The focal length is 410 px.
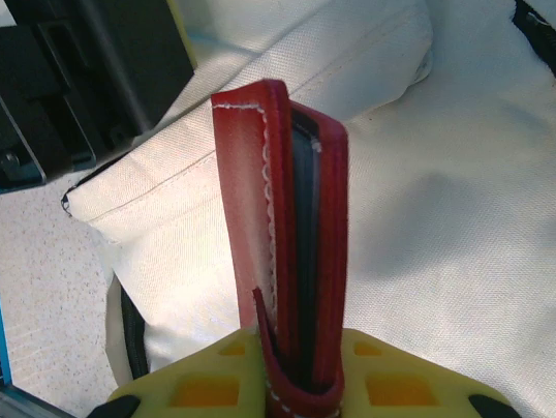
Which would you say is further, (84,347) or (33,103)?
(84,347)

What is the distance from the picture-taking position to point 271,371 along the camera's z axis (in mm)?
63

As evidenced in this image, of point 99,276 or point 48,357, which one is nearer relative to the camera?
point 99,276

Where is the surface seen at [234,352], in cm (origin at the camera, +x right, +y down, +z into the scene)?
(-0.9, 2.8, 8.1)

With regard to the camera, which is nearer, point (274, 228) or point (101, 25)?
point (274, 228)

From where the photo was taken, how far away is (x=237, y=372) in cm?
7.2

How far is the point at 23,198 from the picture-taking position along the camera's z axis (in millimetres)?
514

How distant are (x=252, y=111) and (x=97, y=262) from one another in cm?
39.8

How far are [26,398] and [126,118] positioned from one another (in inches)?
24.82

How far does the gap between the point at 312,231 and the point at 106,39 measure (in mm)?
109

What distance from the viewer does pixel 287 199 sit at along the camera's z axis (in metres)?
0.064

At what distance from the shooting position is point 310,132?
0.061 meters

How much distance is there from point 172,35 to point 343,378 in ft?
0.471

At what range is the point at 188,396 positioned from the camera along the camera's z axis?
0.072m

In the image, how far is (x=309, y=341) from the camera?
0.213ft

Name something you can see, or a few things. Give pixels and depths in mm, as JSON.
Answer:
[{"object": "red case", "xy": [289, 249], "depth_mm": 64}]

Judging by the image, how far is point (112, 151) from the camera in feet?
0.451

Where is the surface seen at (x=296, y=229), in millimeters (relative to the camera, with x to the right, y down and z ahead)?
(3, 3, 65)
